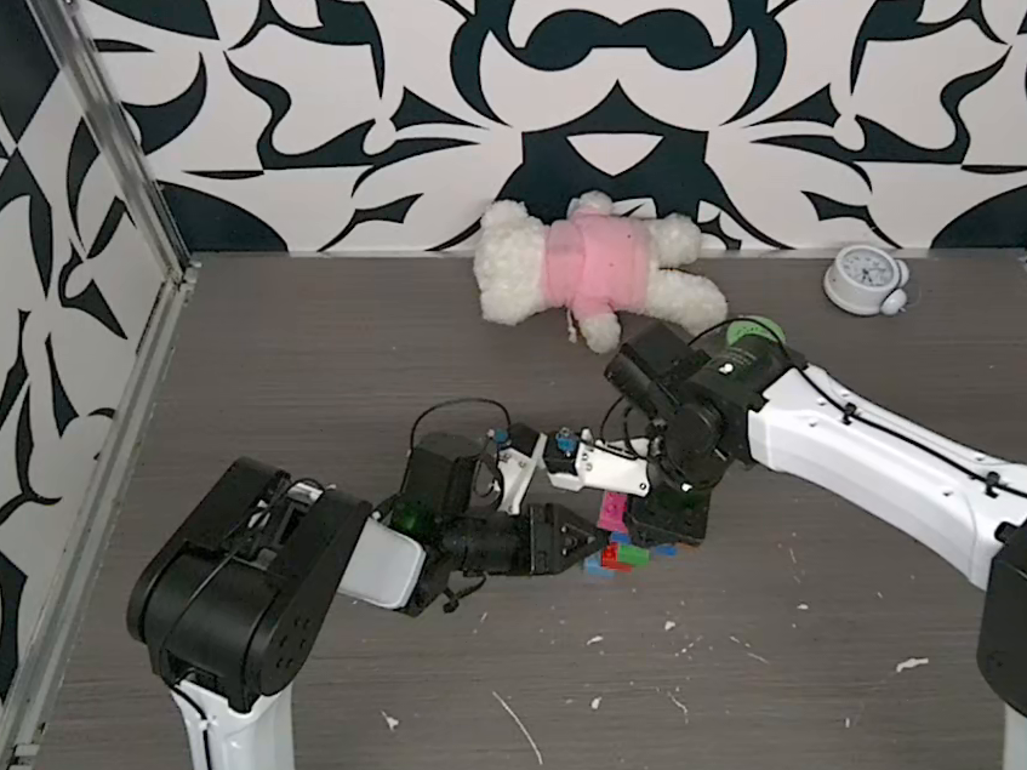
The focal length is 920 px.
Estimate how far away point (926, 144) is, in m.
1.147
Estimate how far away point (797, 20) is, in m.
1.018
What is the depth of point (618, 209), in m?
1.213
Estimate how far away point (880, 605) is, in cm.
92.7
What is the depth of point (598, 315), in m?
1.116
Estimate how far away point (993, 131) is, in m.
1.139
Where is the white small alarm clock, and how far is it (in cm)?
(867, 279), 116.0 cm
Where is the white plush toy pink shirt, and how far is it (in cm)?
(593, 262), 109.8 cm
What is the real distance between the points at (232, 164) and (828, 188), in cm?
77.2
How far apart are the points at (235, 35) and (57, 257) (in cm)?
31.4
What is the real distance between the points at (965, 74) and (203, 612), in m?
0.996
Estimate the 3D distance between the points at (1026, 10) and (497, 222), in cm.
64.6
